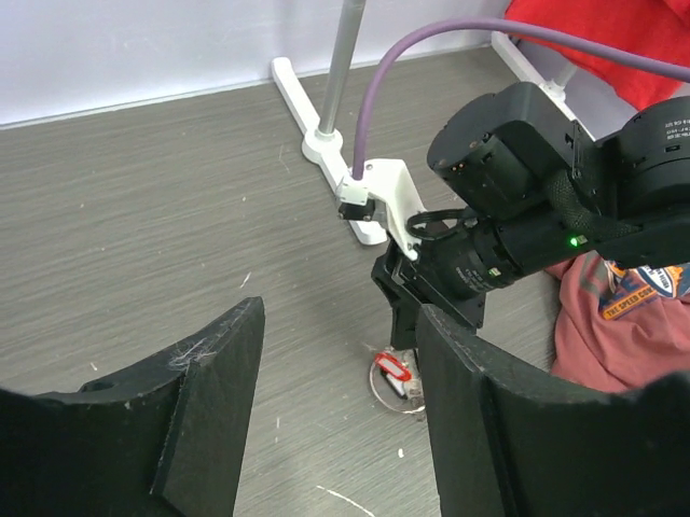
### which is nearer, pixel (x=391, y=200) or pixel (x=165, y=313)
Pixel (x=391, y=200).

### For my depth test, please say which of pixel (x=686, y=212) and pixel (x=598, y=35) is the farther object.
Pixel (x=598, y=35).

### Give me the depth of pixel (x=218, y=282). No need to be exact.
517 mm.

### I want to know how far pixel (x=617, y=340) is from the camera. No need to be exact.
523 mm.

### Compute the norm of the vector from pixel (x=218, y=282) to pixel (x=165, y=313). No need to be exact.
70 mm.

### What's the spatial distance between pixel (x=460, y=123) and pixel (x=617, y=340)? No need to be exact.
425 mm.

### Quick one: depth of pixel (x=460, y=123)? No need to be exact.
253 mm.

